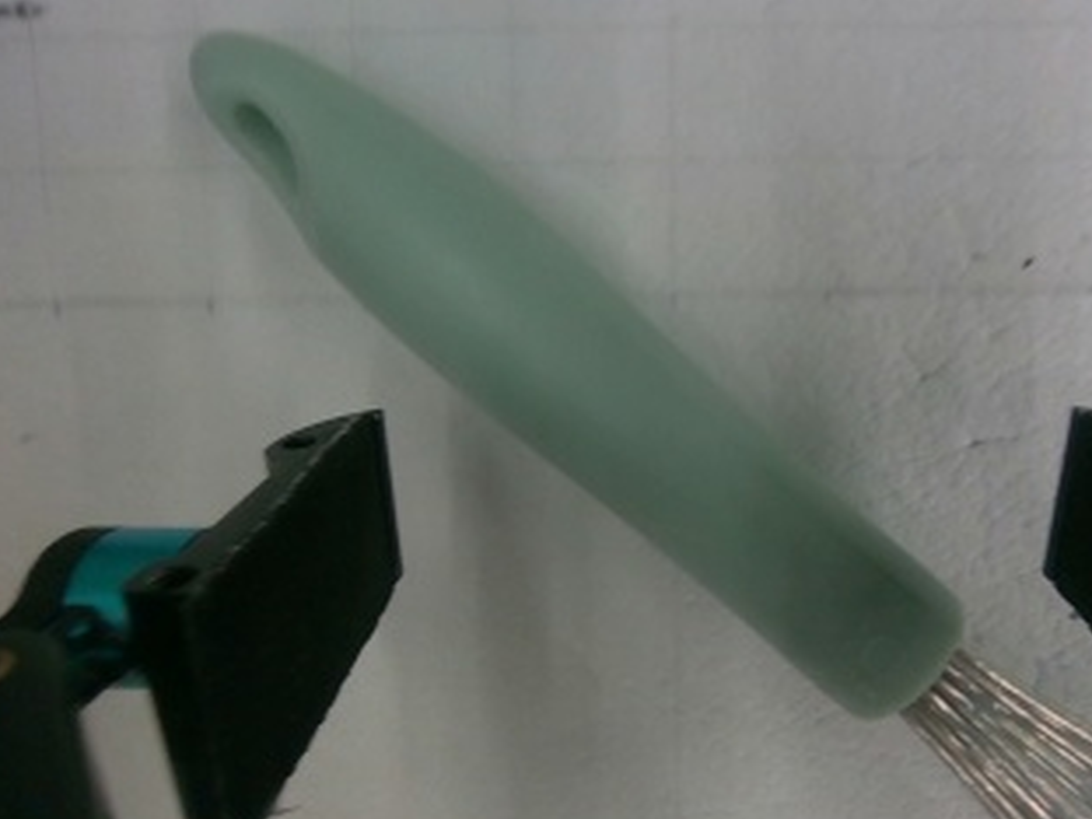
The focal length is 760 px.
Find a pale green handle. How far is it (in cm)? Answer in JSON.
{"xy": [446, 257], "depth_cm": 9.7}
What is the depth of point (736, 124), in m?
0.113
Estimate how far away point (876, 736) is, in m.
0.123
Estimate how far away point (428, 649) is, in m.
0.120
